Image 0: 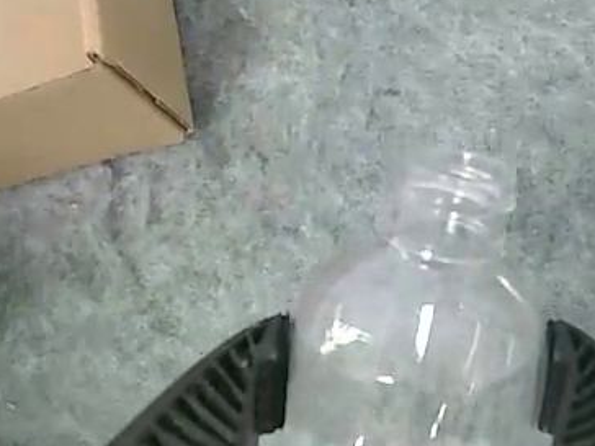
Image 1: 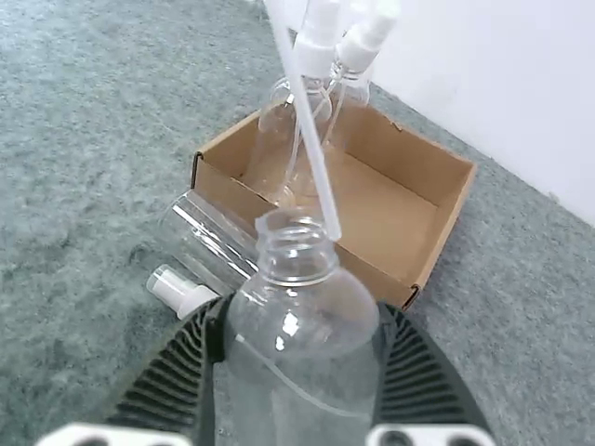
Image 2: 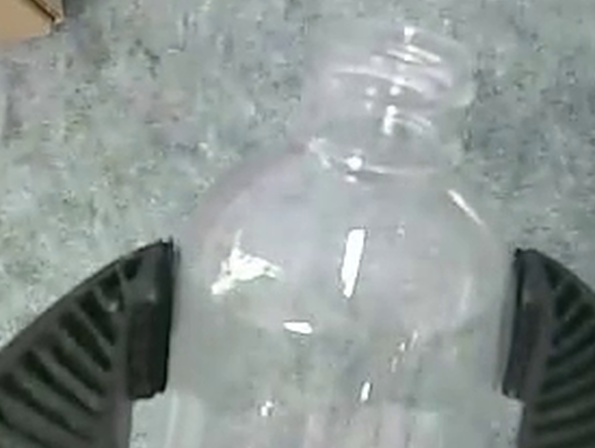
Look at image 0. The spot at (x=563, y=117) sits 21.8 cm from the camera.
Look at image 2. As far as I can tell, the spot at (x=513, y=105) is 22.6 cm from the camera.
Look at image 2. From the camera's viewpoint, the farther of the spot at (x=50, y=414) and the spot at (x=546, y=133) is the spot at (x=546, y=133).
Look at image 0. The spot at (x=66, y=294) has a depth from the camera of 24.5 cm.
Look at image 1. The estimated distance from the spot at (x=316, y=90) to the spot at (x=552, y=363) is 23.6 cm.
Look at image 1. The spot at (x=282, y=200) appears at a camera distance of 29.9 cm.
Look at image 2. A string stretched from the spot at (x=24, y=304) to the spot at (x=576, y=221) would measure 13.0 cm.
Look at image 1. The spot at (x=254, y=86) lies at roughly 40.3 cm from the camera.
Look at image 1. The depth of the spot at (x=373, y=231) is 31.0 cm.
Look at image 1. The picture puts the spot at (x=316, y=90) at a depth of 24.4 cm.
